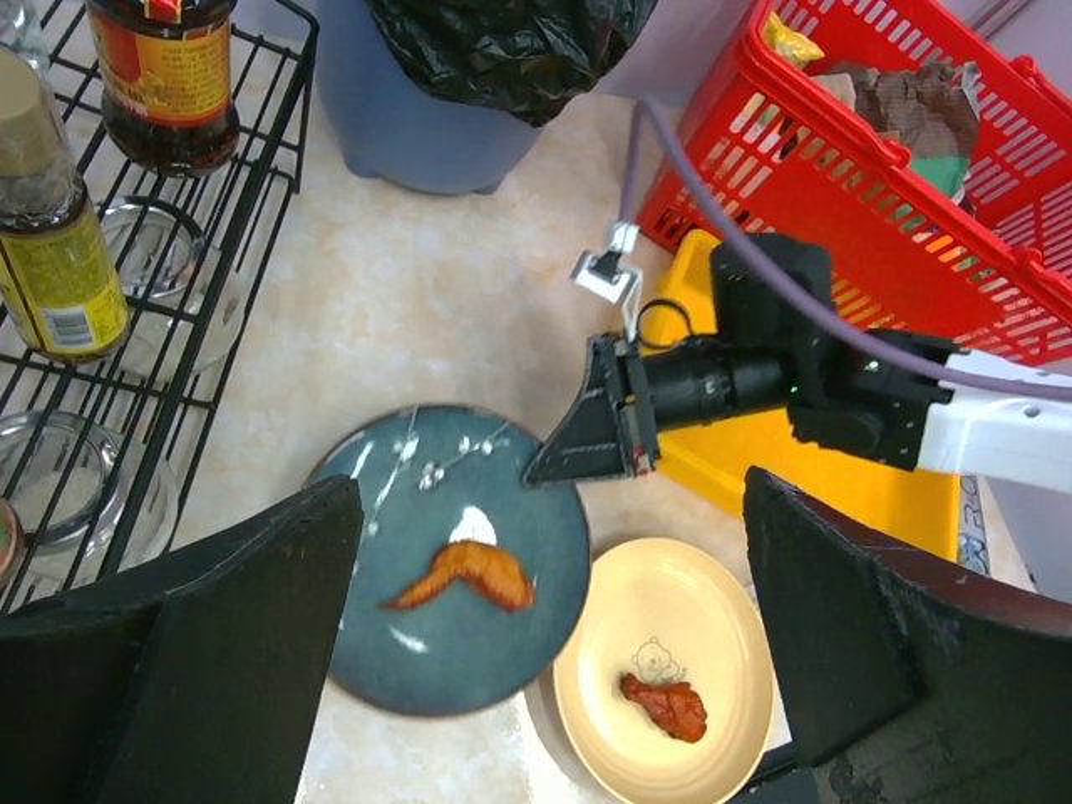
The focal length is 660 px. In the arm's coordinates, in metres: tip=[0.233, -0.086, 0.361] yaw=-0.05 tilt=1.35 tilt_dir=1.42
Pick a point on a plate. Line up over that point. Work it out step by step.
Plate: pixel (438, 469)
Going straight down, the gripper lands at: (342, 640)
Gap right in the picture: about 0.047 m
Gap up in the picture: about 0.118 m
Picture right, in the arm's axes = (cos(yaw), sin(yaw)) = (cos(-0.05), sin(-0.05)) = (0.999, -0.050)
Picture up, in the arm's axes = (-sin(yaw), cos(yaw)) = (0.050, 0.999)
Move = gap right * picture right + gap up * picture up = 0.047 * (0.999, -0.050) + 0.118 * (0.050, 0.999) = (0.053, 0.116) m
Goal = tip + move = (0.233, -0.086) + (0.053, 0.116) = (0.286, 0.030) m
Length of the move = sqrt(0.053^2 + 0.116^2) = 0.128 m
Lined up already (within 0.02 m)? 0.128 >= 0.02, so no
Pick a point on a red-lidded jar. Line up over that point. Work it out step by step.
Red-lidded jar: pixel (170, 113)
Going straight down, the gripper lands at: (342, 640)
Gap right in the picture: about -0.141 m
Gap up in the picture: about 0.219 m
Picture right, in the arm's axes = (cos(yaw), sin(yaw)) = (cos(-0.05), sin(-0.05)) = (0.999, -0.050)
Picture up, in the arm's axes = (-sin(yaw), cos(yaw)) = (0.050, 0.999)
Move = gap right * picture right + gap up * picture up = -0.141 * (0.999, -0.050) + 0.219 * (0.050, 0.999) = (-0.130, 0.226) m
Goal = tip + move = (0.233, -0.086) + (-0.130, 0.226) = (0.103, 0.140) m
Length of the move = sqrt((-0.130)^2 + 0.226^2) = 0.261 m
Lined up already (within 0.02 m)? 0.261 >= 0.02, so no
